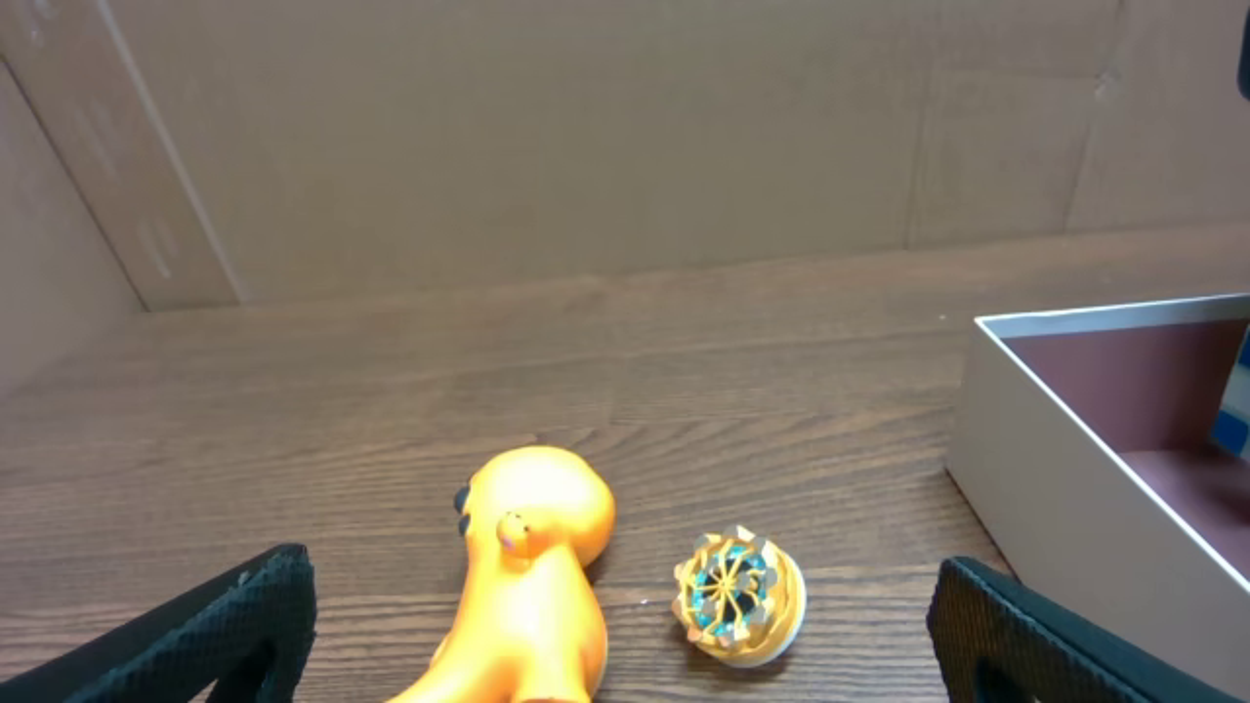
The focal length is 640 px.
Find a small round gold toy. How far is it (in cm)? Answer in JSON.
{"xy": [739, 606], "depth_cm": 24.5}
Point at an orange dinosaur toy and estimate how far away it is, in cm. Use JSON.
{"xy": [522, 651], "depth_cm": 20.3}
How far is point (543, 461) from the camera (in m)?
0.291
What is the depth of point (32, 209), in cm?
56.0
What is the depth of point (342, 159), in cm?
56.3
